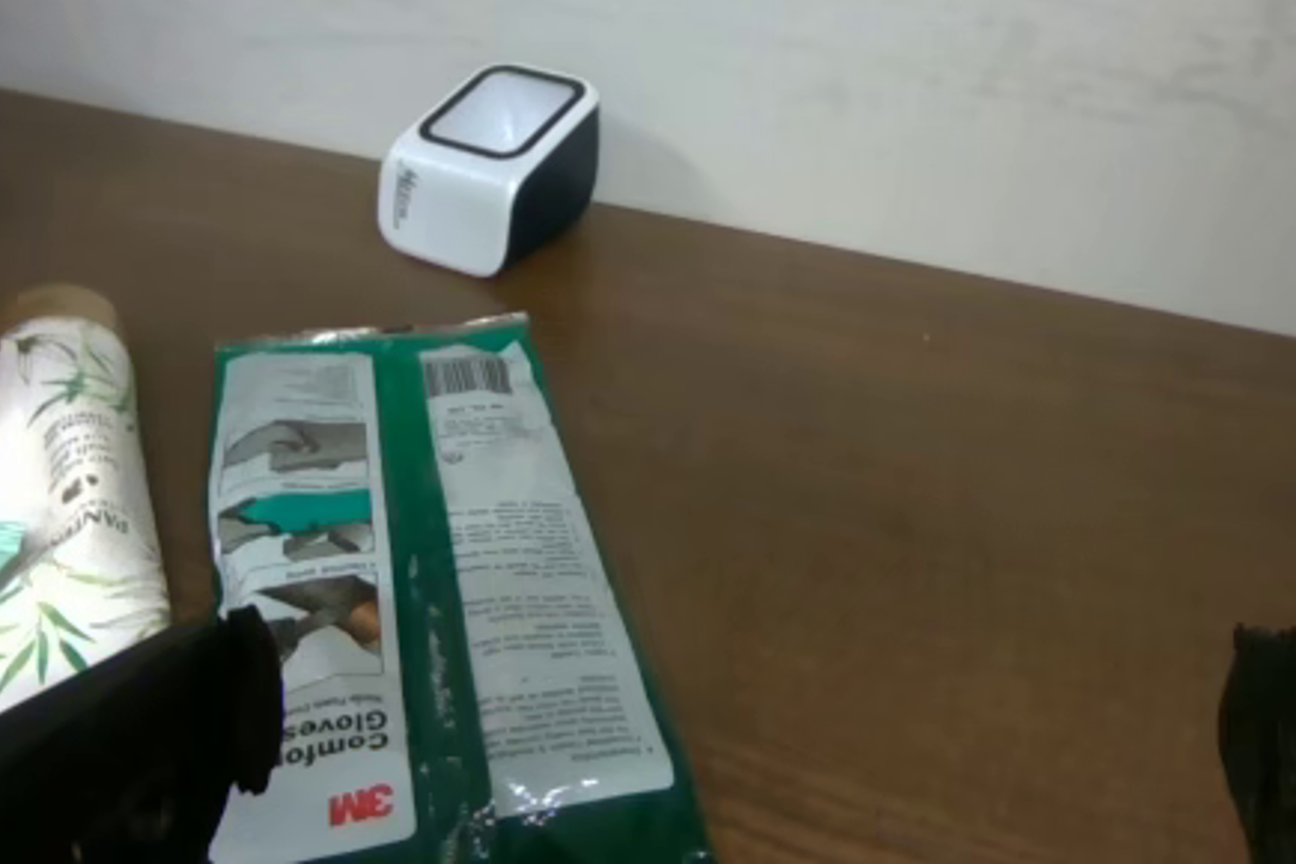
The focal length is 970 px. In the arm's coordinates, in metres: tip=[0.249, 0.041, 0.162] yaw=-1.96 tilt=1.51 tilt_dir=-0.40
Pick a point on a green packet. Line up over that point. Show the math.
Green packet: at (478, 731)
Where the gripper would land: below the image
Error right in the image ≈ -0.055 m
Error up in the image ≈ 0.117 m
Image right, in the arm's axes = (cos(yaw), sin(yaw)) = (cos(-1.96), sin(-1.96)) = (-0.379, -0.925)
Image up, in the arm's axes = (-sin(yaw), cos(yaw)) = (0.925, -0.379)
Move = error right × image right + error up × image up = -0.055 × (-0.379, -0.925) + 0.117 × (0.925, -0.379) = (0.129, 0.007) m
New position = tip + move = (0.249, 0.041) + (0.129, 0.007) = (0.378, 0.048) m
Length of the move = √(0.129² + 0.007²) = 0.129 m
Already lined up (within 0.02 m)? 0.129 ≥ 0.02, so no
